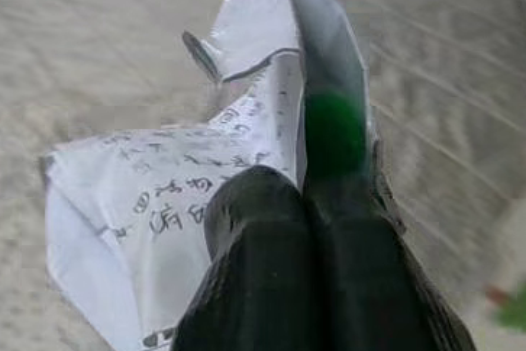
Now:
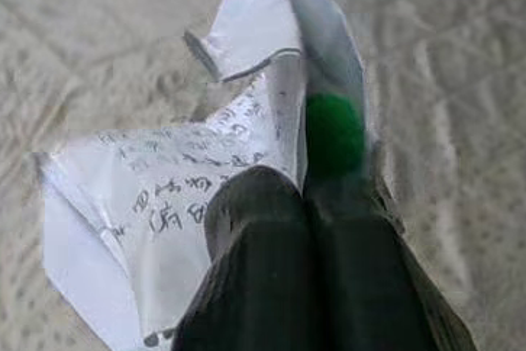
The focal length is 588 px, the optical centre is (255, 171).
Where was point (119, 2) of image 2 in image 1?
[52, 44]
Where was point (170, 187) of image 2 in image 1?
moved
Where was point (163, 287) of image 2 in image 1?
moved
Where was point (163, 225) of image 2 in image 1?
moved
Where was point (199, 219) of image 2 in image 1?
moved
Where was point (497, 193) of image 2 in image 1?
hidden
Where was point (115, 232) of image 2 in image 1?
moved
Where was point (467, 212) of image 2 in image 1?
hidden
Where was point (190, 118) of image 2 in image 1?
hidden
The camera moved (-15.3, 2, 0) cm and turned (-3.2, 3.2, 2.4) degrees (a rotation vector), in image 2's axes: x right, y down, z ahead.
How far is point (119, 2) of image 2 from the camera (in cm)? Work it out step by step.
Match in image 1: (52, 44)
Lens distortion: small
Without the rotation = (52, 44) rotated by (3.2, -3.2, -2.4) degrees = (5, 16)
Shift in x = 5 - 119 = -114 px
Pixels from centre = 5 - 255 = -250 px
Depth = (focal length * move right - pixels from centre * move ahead) / shift = (588 * (-15.3) - (-250) * 0) / (-114) = (-8996.4 - 0) / (-114) = -8996.4 / (-114) = 78.9 cm
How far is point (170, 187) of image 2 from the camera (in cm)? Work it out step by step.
Match in image 1: it moved, so can't triangulate
Depth ~ 12.9 cm
